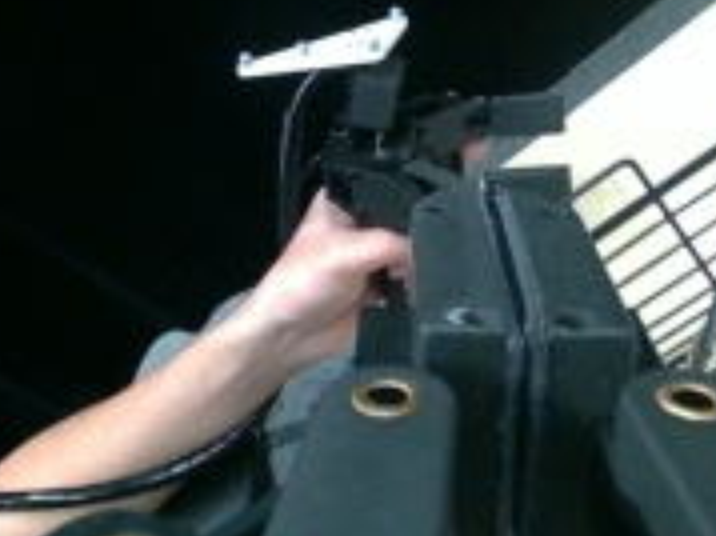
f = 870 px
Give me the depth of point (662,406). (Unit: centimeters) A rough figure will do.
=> Estimated at 7 cm.
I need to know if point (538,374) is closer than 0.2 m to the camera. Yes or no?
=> Yes
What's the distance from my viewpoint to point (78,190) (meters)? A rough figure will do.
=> It's 1.32 m away.
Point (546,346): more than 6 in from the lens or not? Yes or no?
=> No
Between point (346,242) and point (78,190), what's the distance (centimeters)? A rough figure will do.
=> Approximately 97 cm.
